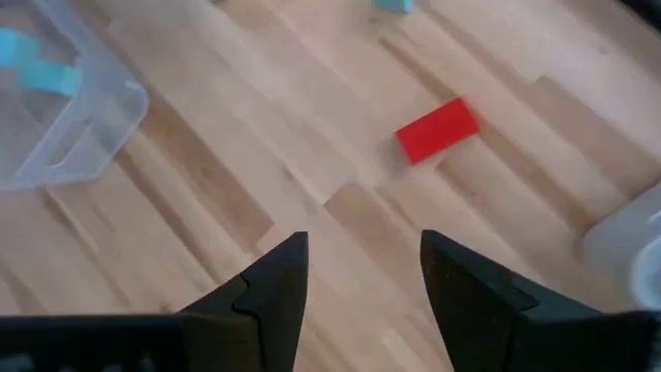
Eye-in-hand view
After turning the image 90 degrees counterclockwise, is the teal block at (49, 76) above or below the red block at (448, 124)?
below
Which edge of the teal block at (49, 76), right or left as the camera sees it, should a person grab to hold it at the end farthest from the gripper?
left
